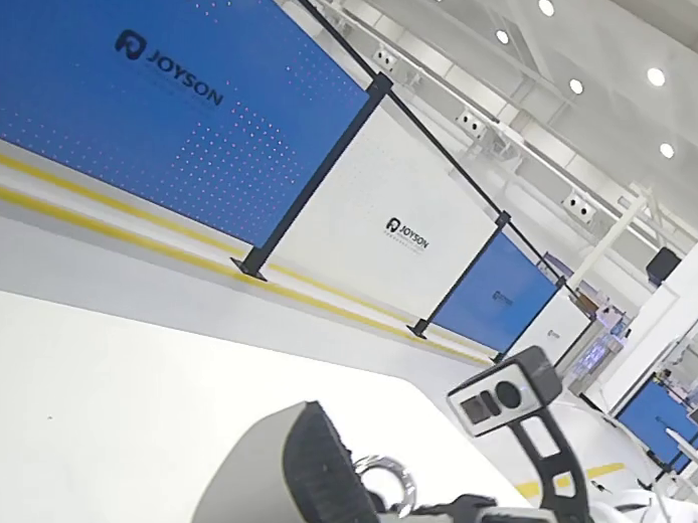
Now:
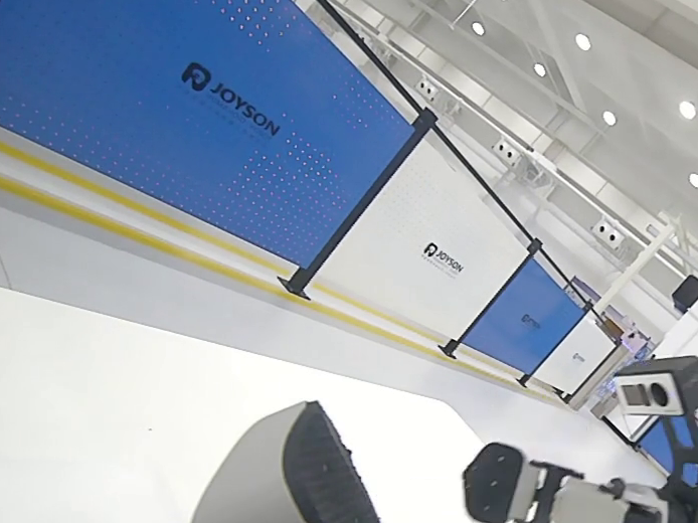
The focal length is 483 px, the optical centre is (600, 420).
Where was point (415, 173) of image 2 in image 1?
[373, 144]
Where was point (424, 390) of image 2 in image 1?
[394, 372]
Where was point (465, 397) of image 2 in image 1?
[437, 379]
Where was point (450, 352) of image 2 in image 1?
[419, 332]
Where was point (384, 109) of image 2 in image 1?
[339, 78]
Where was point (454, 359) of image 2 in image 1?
[424, 339]
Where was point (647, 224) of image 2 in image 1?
[618, 196]
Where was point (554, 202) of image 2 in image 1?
[523, 175]
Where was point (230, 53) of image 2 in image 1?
[168, 19]
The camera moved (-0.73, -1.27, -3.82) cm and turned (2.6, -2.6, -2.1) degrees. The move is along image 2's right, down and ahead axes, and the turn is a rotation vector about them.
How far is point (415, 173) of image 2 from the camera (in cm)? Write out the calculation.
Match in image 1: (373, 144)
Lens distortion: too large to triangulate
Depth by eye ≈ 251.9 cm
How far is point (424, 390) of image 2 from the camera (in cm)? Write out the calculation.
Match in image 1: (394, 372)
Lens distortion: small
Without the rotation = (394, 372) rotated by (-2.6, 2.6, 2.1) degrees = (422, 388)
Disparity in x = 422 − 424 = -2 px, too small to triangulate
Depth by eye ≈ 273.7 cm
